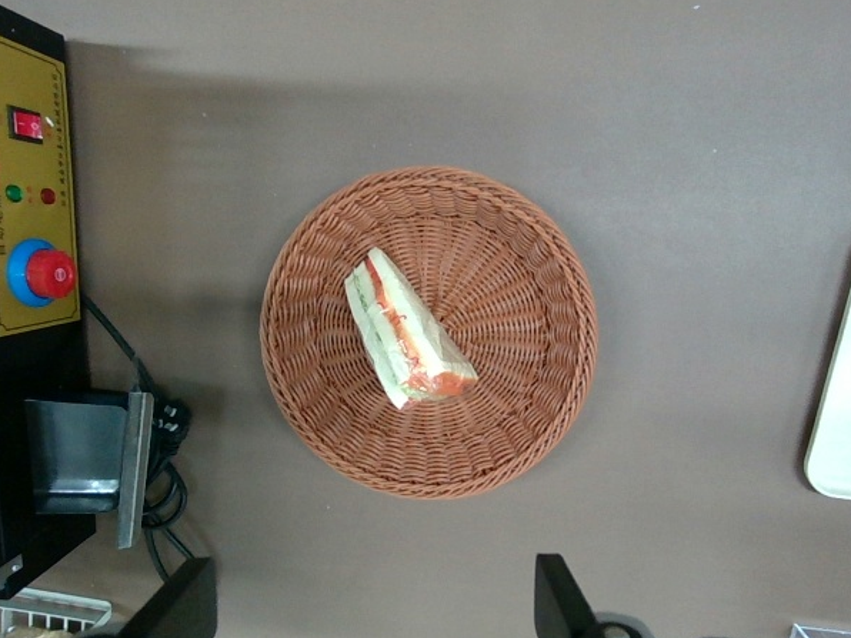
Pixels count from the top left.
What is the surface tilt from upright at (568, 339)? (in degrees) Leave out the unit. 33
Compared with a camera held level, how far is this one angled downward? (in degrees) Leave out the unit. 81
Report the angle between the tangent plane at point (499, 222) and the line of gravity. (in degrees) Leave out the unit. 32
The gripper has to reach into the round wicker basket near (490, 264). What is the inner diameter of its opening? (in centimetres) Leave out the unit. 27.4
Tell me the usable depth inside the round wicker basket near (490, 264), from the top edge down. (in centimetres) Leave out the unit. 4.1
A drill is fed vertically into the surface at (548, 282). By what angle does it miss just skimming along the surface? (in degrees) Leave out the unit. 32
